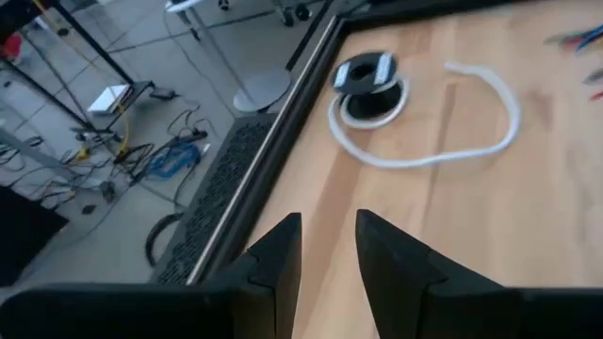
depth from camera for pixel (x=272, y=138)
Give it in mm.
314 millimetres
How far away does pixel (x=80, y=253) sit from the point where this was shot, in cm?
162.0 centimetres
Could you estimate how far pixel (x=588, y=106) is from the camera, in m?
0.222 metres
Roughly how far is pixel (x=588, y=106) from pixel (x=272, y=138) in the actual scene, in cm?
25.8 centimetres
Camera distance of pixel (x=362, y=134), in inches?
11.6 inches
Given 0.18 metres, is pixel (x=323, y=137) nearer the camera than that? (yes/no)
No
